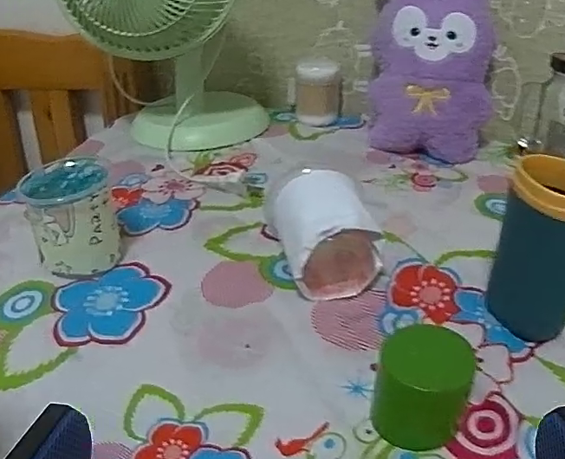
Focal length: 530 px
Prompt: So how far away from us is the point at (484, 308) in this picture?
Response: Depth: 353 mm.

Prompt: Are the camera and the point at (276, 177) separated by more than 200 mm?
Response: Yep

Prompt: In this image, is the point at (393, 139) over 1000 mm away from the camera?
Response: Nope

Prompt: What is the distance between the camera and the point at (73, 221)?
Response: The camera is 360 mm from the point at (73, 221).

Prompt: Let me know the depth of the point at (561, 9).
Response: Estimated at 536 mm.

